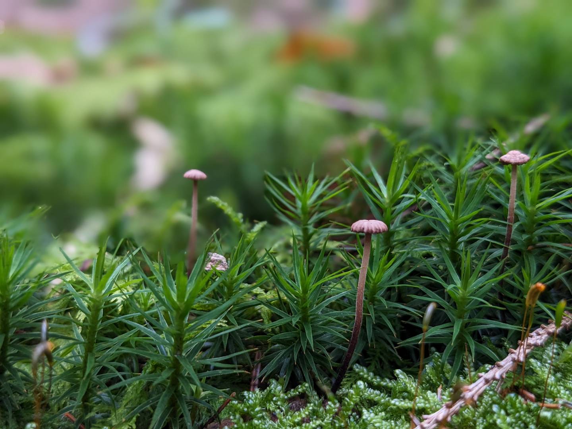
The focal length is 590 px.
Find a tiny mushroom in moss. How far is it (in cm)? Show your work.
Position in the image: (361, 286)
Edges: (335, 391), (373, 219)
Size in the image = √((373 - 335)² + (391 - 219)²) = 176 px
True size ≈ 5.0 cm
Distance = focal length · true size / size in the image = 590 · 5.0 / 176 = 16.8 cm
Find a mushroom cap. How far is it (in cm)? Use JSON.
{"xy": [369, 226], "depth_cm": 16.2}
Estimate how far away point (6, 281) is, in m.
0.163
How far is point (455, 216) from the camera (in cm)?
18.3
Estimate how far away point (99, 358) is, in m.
0.165
